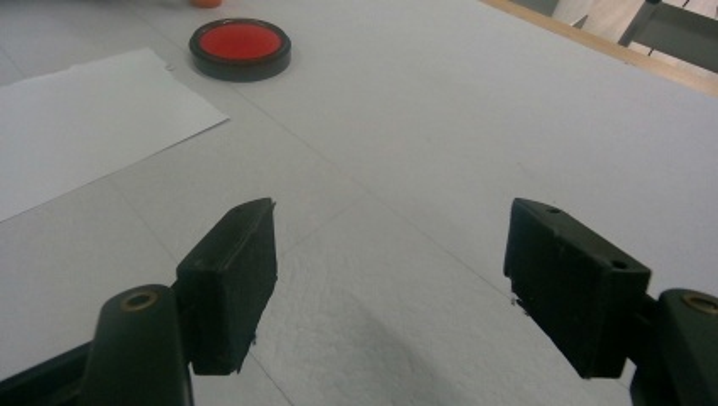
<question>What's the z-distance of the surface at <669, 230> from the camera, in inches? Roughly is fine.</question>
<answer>8 inches</answer>
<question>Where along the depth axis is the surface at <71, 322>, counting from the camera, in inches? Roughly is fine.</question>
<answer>5 inches</answer>
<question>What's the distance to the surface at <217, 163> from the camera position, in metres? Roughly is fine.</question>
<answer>0.19 metres</answer>
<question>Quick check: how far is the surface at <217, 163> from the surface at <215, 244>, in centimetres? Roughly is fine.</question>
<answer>13 centimetres</answer>
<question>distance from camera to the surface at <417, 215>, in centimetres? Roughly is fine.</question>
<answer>18 centimetres</answer>
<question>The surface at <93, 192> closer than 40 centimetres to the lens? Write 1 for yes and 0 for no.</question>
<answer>1</answer>
